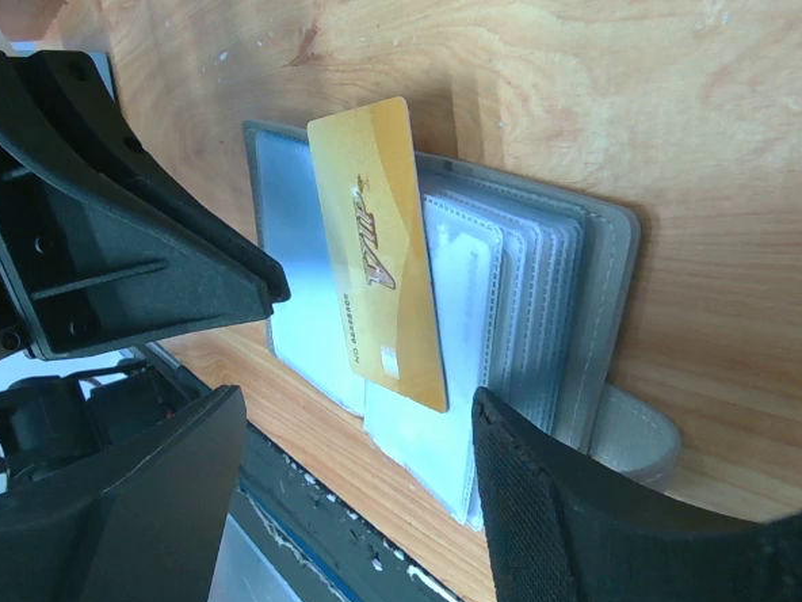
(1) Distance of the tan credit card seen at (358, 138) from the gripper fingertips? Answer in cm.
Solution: about 7.1 cm
